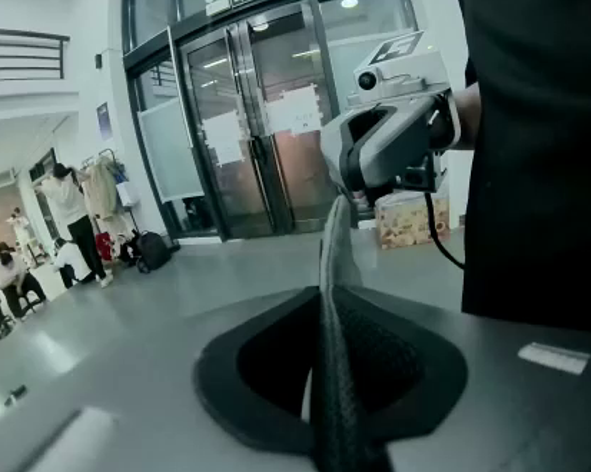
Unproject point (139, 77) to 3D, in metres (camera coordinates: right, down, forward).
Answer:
(-2.193, -1.949, 2.111)

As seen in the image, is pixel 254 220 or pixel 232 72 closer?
pixel 232 72

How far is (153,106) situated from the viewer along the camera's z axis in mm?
2232

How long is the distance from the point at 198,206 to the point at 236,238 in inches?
26.87

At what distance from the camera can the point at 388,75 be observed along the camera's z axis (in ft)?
0.500

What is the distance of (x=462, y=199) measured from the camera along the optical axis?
1620mm

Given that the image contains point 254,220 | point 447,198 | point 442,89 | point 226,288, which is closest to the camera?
point 442,89

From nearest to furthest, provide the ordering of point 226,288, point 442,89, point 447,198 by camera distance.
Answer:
point 442,89
point 447,198
point 226,288

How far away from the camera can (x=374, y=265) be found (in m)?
1.718

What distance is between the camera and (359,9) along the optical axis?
1253 millimetres

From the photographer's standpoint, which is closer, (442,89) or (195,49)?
(442,89)

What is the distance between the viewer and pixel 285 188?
90.95 inches

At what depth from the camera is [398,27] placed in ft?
4.141

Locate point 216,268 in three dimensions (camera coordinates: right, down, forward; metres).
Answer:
(-0.819, 0.350, 2.283)

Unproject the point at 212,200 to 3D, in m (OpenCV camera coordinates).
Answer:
(-1.012, -0.397, 2.561)

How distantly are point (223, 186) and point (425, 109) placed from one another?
2587 millimetres

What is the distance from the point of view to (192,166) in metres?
2.473

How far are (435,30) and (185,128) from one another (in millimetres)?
2716

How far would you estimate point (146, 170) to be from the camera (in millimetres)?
2595

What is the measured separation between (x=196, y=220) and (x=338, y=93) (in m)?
2.440

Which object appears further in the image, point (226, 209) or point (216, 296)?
point (226, 209)

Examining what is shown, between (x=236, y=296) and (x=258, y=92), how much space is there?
1.915 m

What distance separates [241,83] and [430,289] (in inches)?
97.82
